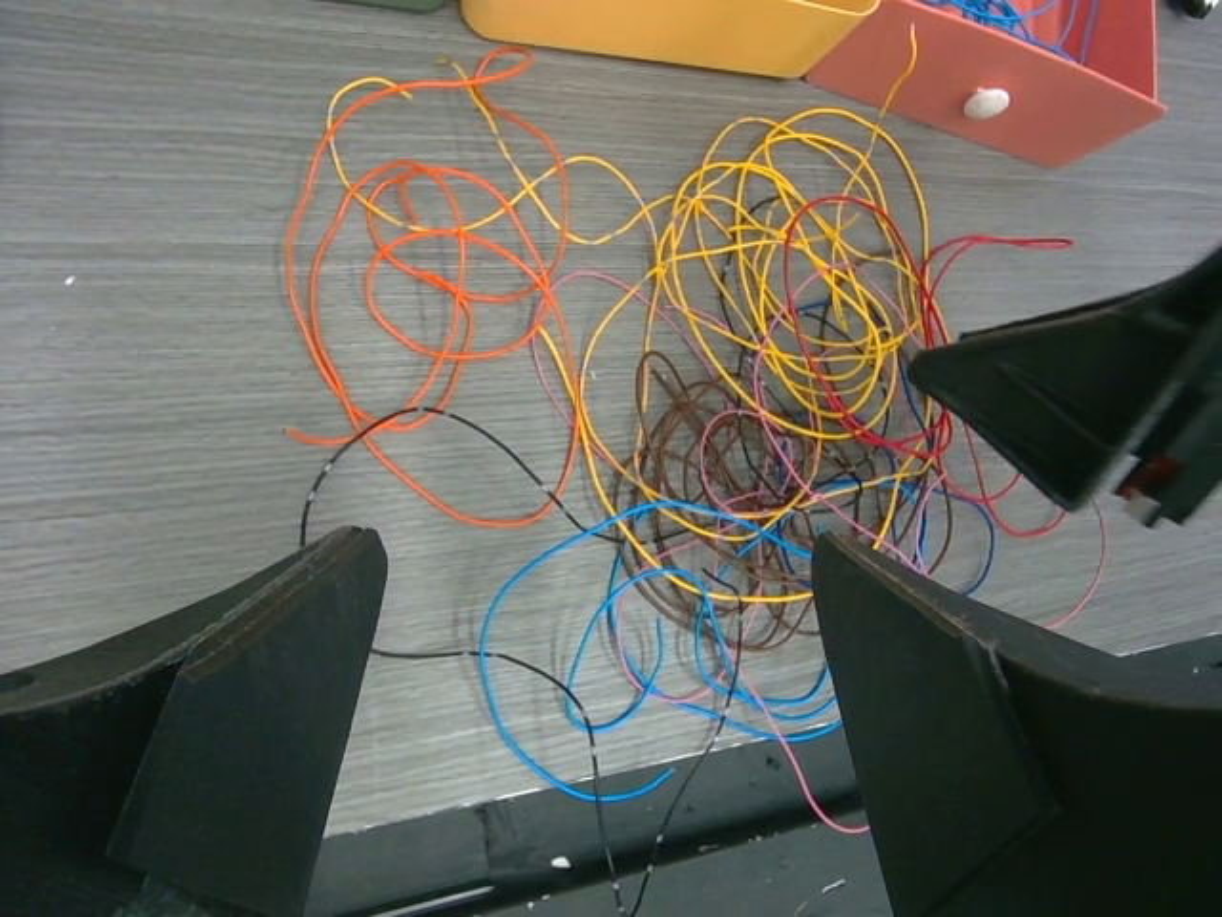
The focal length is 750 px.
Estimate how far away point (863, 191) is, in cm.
39.9
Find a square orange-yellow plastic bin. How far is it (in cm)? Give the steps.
Pixel: (745, 37)
Endpoints: (491, 39), (842, 39)
Apparent span = 842 - 491 = 351 px
Physical span ≈ 16.2 cm
Distance from the camera = focal length · physical span / apparent span = 750 · 16.2 / 351 = 34.6 cm
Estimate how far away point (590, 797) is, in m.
0.315
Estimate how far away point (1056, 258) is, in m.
0.443
